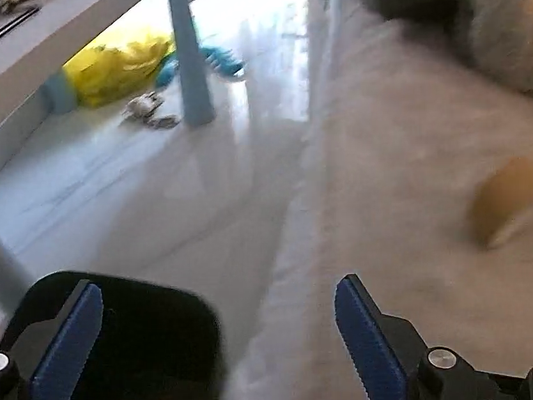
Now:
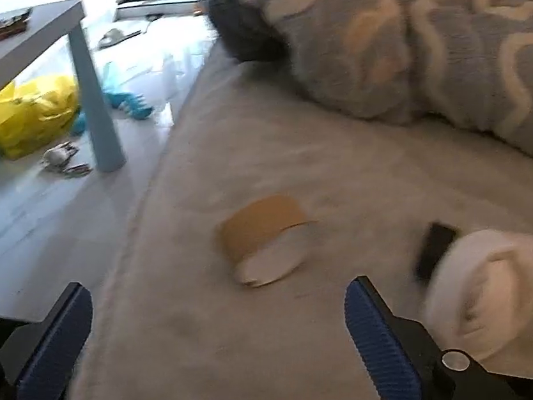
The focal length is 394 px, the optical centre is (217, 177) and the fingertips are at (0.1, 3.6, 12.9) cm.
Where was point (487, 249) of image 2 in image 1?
out of view
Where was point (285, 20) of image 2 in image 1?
out of view
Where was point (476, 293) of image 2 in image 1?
out of view
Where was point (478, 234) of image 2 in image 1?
out of view
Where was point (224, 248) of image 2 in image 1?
[477, 208]
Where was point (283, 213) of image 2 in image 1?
[532, 176]
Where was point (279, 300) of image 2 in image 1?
[512, 264]
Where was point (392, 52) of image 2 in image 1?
out of view
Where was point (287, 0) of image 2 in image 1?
out of view
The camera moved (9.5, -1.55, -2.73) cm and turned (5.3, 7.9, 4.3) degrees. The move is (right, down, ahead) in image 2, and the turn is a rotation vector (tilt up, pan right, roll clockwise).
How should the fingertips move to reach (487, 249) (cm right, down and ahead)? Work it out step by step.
Match in image 1: out of view, so can't triangulate
Depth ≈ 14.2 cm
Right of the camera ≈ 12.0 cm
Down from the camera ≈ 3.2 cm
Offset = (right, down, depth) - fingertips = (12.0, 3.2, 14.2) - (0.1, 3.6, 12.9) = (11.9, -0.4, 1.3) cm
Would closing now pinch that exact spot? no
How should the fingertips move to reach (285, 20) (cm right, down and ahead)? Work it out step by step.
Match in image 1: out of view, so can't triangulate
Depth ≈ 28.8 cm
Right of the camera ≈ 5.4 cm
Down from the camera ≈ -12.3 cm
Offset = (right, down, depth) - fingertips = (5.4, -12.3, 28.8) - (0.1, 3.6, 12.9) = (5.3, -15.9, 15.9) cm
Would closing now pinch that exact spot? no
